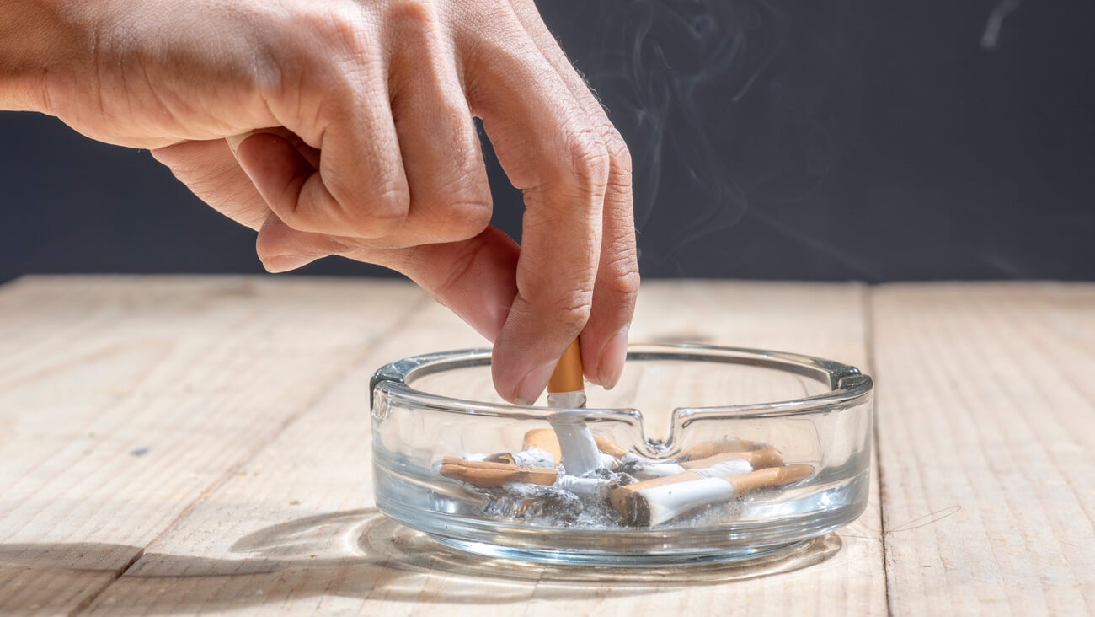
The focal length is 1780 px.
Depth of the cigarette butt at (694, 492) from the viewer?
Approx. 40.4 cm.
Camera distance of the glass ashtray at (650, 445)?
Approx. 43.9 cm.
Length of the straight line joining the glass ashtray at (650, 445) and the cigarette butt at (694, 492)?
Approx. 3.7 cm.
